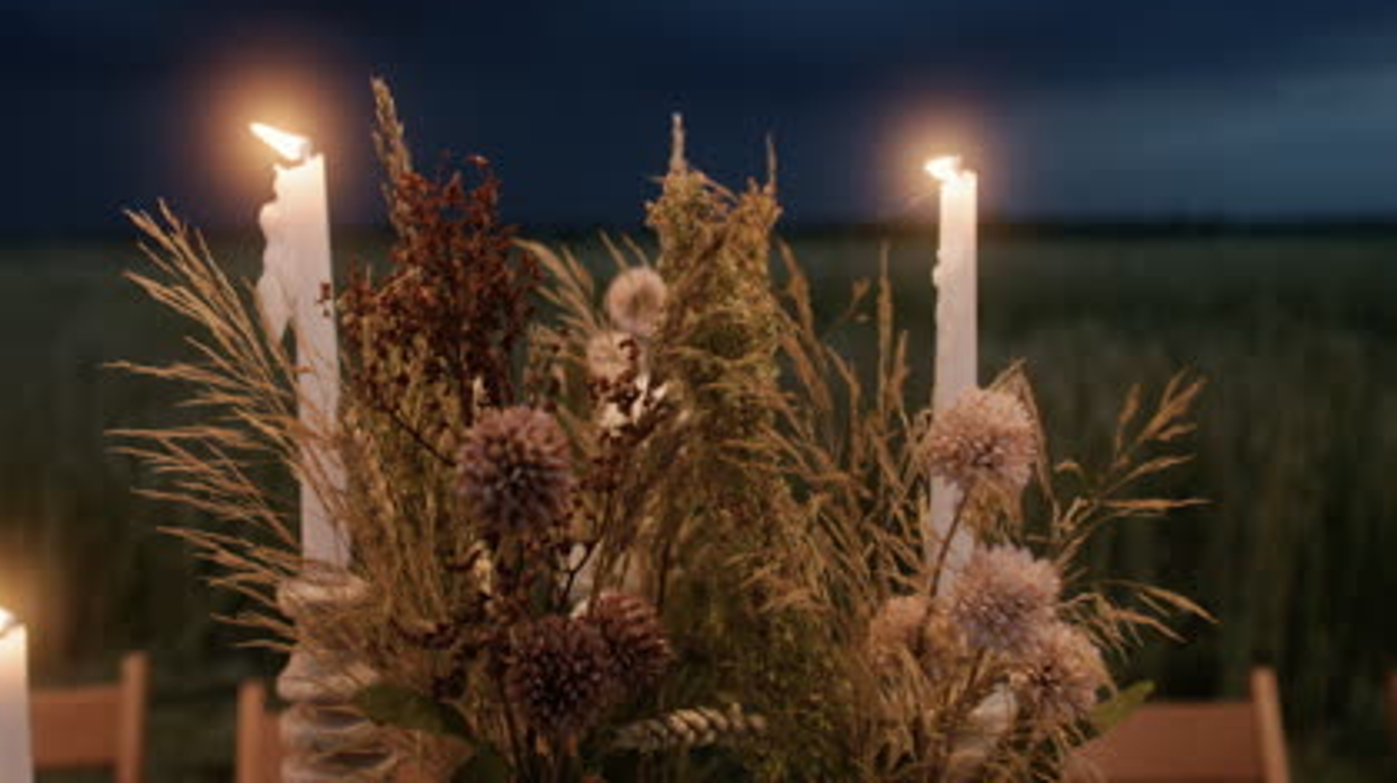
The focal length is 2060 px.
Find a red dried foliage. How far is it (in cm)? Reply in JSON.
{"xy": [441, 294], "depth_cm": 95.2}
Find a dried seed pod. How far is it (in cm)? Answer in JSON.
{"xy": [515, 474], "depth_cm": 89.3}
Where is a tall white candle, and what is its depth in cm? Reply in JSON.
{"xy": [308, 324], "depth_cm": 104.7}
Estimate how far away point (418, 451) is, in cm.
99.7
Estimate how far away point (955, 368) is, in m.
1.075
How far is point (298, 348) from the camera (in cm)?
104.9
